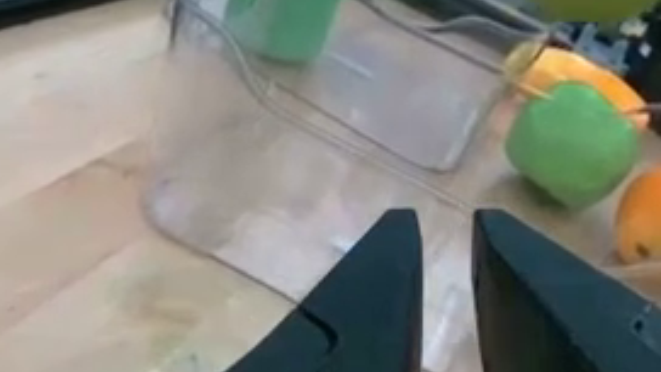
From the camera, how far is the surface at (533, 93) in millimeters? about 493 millimetres
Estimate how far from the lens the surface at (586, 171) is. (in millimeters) about 475 millimetres
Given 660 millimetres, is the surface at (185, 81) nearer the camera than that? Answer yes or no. yes
